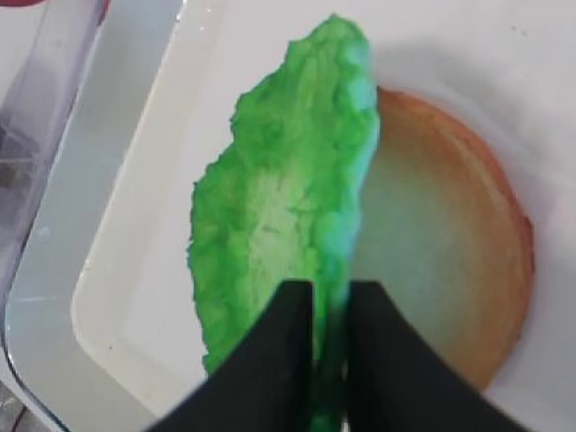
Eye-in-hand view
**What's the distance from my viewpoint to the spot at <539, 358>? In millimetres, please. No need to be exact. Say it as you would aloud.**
one hundred seventy-eight millimetres

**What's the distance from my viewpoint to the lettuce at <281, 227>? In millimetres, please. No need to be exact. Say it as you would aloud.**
one hundred thirty-seven millimetres

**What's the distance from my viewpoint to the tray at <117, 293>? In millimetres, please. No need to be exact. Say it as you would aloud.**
two hundred sixty-six millimetres

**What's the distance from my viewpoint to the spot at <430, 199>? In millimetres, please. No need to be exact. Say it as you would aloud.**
one hundred seventy-seven millimetres

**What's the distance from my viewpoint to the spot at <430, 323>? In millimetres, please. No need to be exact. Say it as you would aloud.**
one hundred seventy-eight millimetres

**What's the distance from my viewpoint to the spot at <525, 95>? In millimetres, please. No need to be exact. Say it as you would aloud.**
one hundred seventy-six millimetres

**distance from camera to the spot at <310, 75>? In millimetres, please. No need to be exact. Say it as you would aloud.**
one hundred thirty-seven millimetres

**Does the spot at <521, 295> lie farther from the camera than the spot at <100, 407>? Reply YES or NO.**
NO

